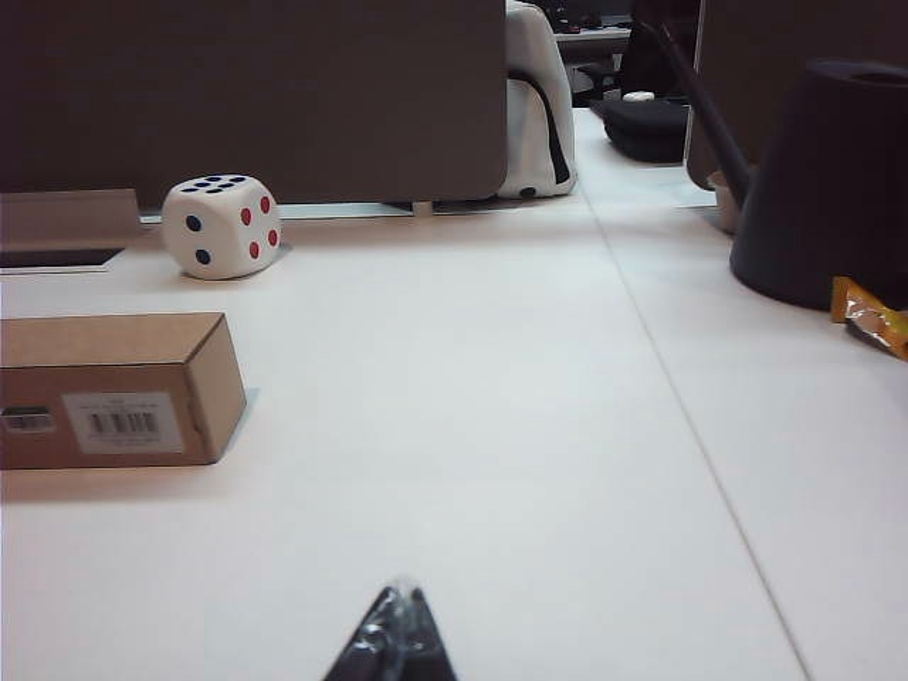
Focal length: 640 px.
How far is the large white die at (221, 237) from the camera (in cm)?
64.0
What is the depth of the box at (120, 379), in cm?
38.4
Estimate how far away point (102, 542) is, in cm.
32.2
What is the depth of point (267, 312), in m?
0.552
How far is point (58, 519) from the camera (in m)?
0.338
